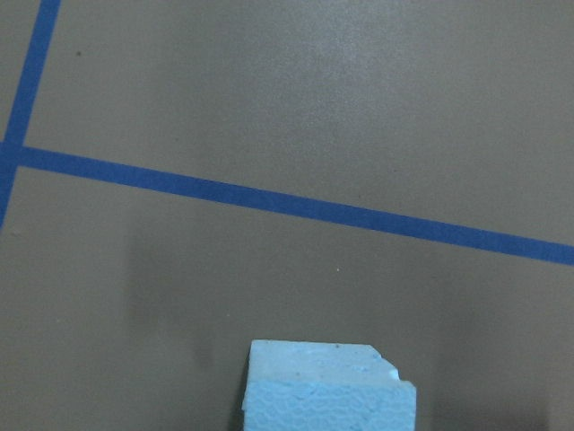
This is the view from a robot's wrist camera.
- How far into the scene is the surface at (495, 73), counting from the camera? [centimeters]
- Around 22.0 cm.
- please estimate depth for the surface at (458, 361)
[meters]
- Somewhere near 0.203 m.
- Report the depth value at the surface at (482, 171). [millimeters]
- Estimated at 214 mm.
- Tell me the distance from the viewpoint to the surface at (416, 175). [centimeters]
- It's 21.2 cm away.
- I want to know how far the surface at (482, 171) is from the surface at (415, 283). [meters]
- approx 0.067 m
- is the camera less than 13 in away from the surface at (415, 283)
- yes
